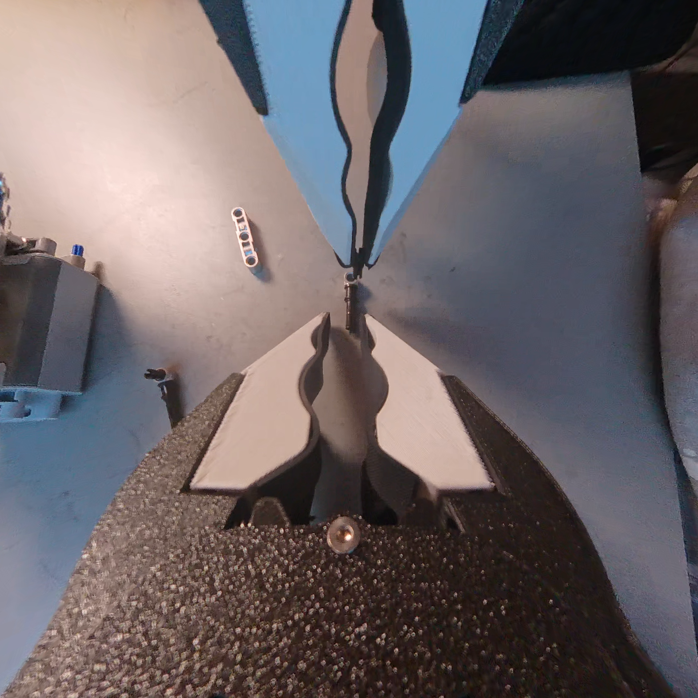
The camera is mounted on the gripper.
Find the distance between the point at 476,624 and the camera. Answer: 4.2 centimetres or so.
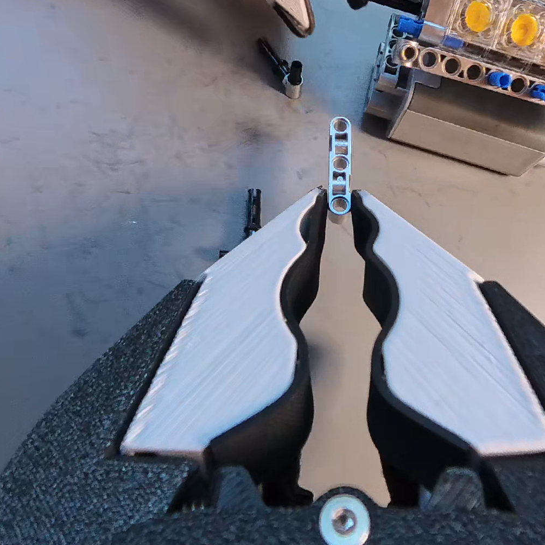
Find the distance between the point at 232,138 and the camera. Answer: 18.2 centimetres or so.
